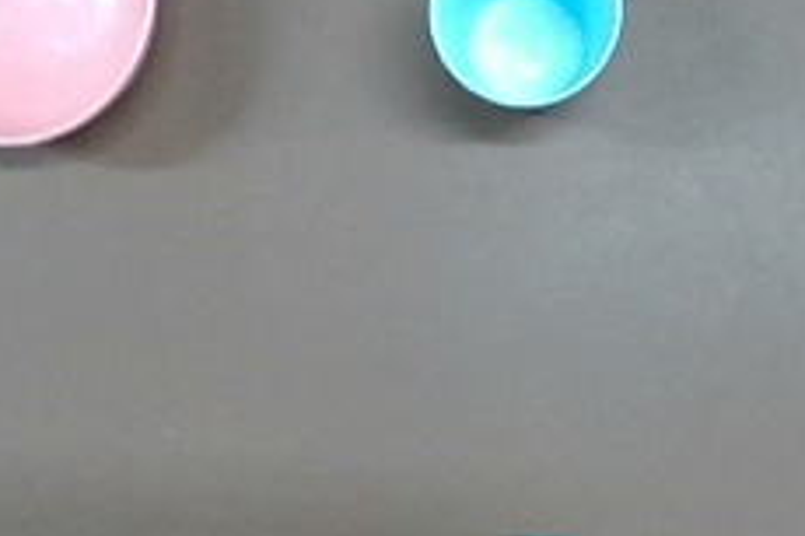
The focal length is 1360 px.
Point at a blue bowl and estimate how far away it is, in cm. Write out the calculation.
Location: (526, 1)
Endpoints: (432, 14), (621, 14)
Size in pixels = 621 - 432 = 189 px
Actual size ~ 8.2 cm
Distance from the camera = focal length * actual size / size in pixels = 1360 * 8.2 / 189 = 59.0 cm
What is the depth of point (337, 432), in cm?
63.5
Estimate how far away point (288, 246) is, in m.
0.631
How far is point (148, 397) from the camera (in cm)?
63.9
